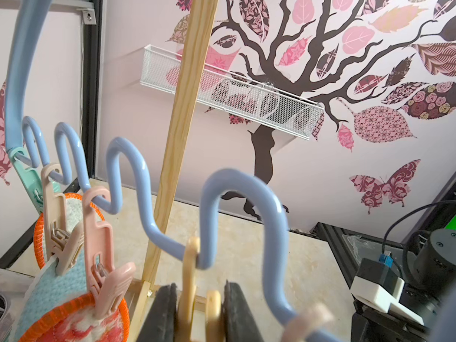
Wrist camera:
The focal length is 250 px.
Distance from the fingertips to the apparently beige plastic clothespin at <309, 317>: 4.1 cm.
